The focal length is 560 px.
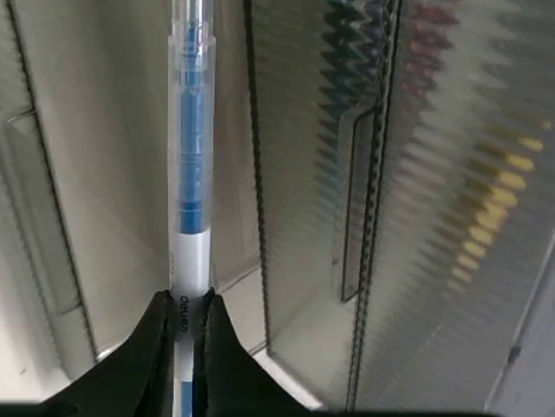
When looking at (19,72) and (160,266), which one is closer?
(19,72)

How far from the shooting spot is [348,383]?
217 mm

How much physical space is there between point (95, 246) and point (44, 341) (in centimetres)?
5.1

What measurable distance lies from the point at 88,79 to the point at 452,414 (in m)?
0.190

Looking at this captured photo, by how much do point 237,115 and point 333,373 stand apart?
0.120 metres

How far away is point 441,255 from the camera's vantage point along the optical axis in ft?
0.486

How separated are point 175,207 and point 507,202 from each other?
7.4 cm

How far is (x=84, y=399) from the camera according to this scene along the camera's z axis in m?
0.073

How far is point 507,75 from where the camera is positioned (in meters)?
0.114

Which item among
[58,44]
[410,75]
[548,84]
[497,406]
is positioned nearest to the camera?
[548,84]

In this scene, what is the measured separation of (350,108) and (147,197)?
12.1 cm

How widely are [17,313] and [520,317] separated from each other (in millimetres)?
187

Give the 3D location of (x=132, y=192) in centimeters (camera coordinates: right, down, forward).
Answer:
(-6.3, -0.7, 23.3)

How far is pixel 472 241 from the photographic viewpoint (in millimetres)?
138

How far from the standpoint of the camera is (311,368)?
0.235 metres

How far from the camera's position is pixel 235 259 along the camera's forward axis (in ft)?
0.982

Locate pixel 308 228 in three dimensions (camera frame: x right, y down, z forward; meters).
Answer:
(0.010, 0.007, 0.187)

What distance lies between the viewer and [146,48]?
0.680 feet

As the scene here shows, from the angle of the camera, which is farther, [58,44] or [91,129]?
[91,129]

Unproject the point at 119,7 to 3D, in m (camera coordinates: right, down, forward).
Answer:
(-0.056, -0.070, 0.193)

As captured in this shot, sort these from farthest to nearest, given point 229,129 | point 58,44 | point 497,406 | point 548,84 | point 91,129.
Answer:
point 229,129 → point 91,129 → point 58,44 → point 497,406 → point 548,84

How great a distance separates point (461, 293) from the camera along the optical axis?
148 millimetres

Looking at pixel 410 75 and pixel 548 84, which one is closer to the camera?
pixel 548 84
